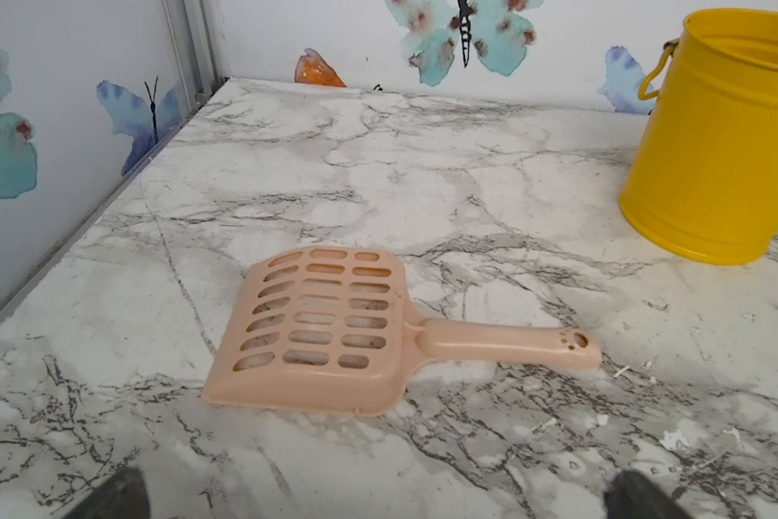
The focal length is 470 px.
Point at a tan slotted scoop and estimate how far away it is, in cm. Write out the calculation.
Location: (327, 343)
Endpoints: (230, 321), (599, 351)
Size in pixels = √((599 - 230)² + (351 - 321)²) = 370 px
Real size ≈ 18.8 cm
Distance from the camera = focal length · real size / size in pixels = 470 · 18.8 / 370 = 23.9 cm
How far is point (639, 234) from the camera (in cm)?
30.9
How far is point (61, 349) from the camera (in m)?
0.241
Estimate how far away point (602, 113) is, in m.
0.433
